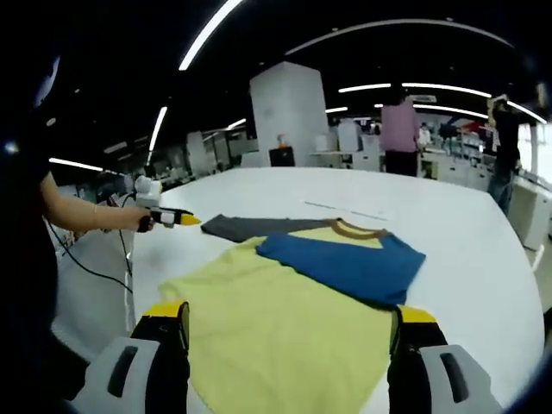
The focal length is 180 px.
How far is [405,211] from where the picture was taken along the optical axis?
452 millimetres

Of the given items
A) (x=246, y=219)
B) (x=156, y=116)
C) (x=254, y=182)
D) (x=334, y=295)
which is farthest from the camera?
(x=156, y=116)

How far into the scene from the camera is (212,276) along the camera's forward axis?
1.038ft

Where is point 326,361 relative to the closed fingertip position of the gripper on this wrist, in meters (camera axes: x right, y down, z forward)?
(0.032, 0.096, 0.024)

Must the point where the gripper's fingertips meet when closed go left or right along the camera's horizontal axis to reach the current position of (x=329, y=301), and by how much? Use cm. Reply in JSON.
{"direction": "right", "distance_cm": 4.8}

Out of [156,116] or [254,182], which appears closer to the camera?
[254,182]

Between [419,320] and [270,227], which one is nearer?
[419,320]

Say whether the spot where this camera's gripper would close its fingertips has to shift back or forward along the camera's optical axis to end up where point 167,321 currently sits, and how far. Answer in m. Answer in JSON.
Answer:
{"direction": "back", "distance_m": 0.057}

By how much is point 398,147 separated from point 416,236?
5.271ft

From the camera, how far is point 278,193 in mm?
774

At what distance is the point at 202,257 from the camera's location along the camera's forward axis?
38.5 centimetres

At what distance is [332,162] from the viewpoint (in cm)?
300.4

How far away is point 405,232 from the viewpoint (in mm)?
358

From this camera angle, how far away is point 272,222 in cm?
50.5

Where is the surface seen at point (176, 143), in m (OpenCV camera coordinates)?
(-3.180, -2.265, 4.258)

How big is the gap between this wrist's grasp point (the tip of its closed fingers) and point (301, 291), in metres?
0.143

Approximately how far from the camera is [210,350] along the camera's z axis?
6.87 inches

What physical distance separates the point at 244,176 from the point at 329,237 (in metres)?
1.147

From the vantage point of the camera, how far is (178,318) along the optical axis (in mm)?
74

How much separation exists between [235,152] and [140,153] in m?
2.996

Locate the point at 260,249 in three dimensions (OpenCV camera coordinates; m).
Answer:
(-0.051, 0.057, 0.368)

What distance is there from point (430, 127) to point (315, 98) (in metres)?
3.821

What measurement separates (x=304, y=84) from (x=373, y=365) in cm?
369.2

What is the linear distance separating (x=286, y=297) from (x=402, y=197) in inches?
21.71

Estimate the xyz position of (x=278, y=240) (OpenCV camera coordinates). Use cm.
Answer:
(-1.7, 4.0, 39.7)

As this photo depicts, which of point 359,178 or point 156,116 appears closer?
point 359,178

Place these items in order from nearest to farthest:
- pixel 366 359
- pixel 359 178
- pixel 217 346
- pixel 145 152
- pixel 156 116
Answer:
pixel 366 359
pixel 217 346
pixel 359 178
pixel 156 116
pixel 145 152
